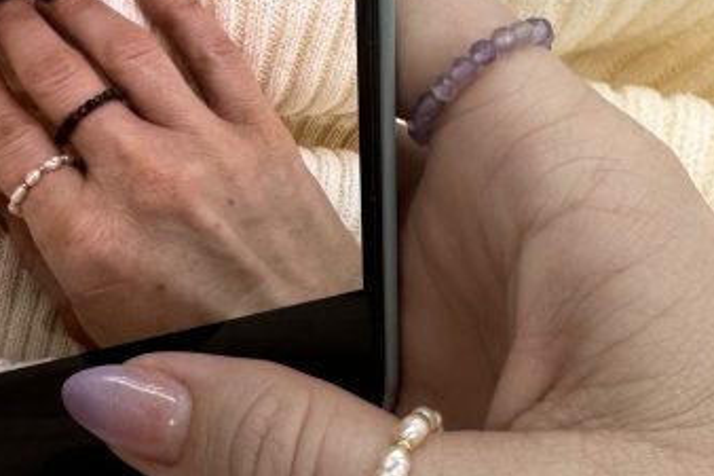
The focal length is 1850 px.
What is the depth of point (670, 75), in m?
0.27
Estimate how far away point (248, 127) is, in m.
0.21
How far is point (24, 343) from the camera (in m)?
0.21
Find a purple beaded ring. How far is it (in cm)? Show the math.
Pixel: (474, 70)
Edge pixels: (408, 123), (548, 20)
Span in the image = √((548 - 408)² + (123 - 20)²) = 174 px
Physical span ≈ 2.0 cm
Distance from the camera = focal length × physical span / span in the image = 1850 × 2.0 / 174 = 21.3 cm
